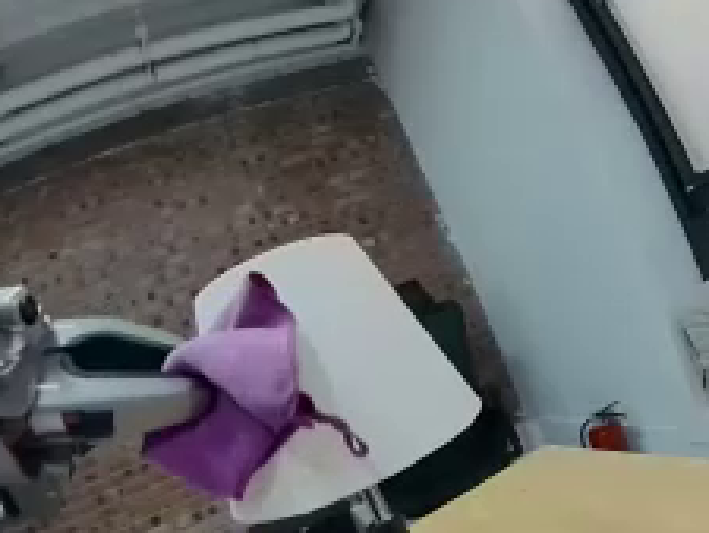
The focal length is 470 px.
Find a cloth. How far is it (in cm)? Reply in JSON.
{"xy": [228, 414], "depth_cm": 28.5}
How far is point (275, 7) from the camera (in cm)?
219.8
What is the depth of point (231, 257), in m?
2.17
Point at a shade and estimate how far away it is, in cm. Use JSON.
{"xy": [367, 361], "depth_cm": 30.8}
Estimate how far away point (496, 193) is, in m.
1.99
